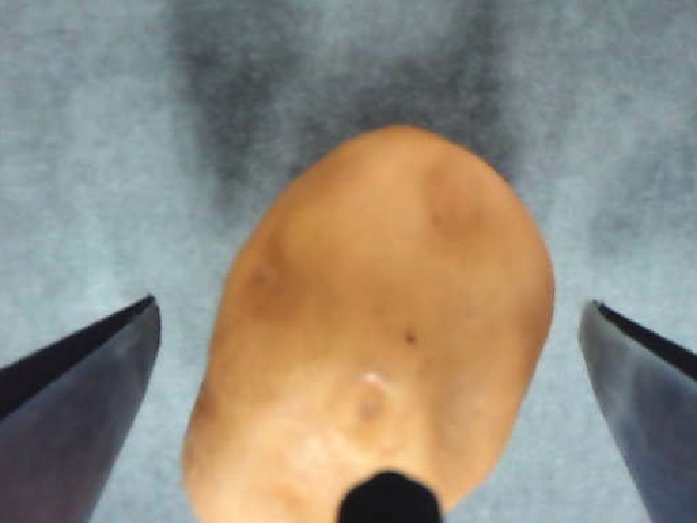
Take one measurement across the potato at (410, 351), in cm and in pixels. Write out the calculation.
True size ≈ 6.4 cm
Edge pixels: (220, 302), (530, 382)
Size in the image = √((530 - 220)² + (382 - 302)²) = 320 px
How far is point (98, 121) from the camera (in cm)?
15.3
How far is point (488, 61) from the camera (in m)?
0.14
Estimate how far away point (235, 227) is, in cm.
15.8
